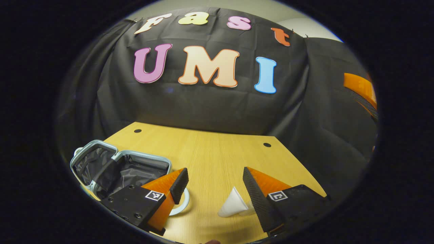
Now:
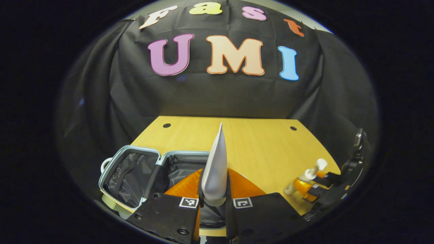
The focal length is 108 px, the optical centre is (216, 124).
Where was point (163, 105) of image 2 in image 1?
[139, 112]
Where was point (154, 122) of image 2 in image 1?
[128, 127]
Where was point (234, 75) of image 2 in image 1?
[205, 86]
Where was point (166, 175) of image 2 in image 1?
[119, 170]
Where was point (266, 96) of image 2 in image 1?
[238, 109]
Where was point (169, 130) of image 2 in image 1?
[138, 135]
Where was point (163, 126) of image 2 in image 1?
[134, 131]
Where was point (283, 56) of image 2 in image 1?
[260, 67]
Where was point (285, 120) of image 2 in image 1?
[260, 137]
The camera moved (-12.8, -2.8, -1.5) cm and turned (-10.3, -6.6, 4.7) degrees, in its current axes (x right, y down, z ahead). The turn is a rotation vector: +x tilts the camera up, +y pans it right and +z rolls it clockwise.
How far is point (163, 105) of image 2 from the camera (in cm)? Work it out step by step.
Same point in image 1: (139, 112)
Lens distortion: too large to triangulate
Depth by eye: about 69.6 cm
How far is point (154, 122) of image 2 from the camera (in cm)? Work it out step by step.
Same point in image 1: (128, 127)
Lens distortion: too large to triangulate
Depth by eye: about 67.2 cm
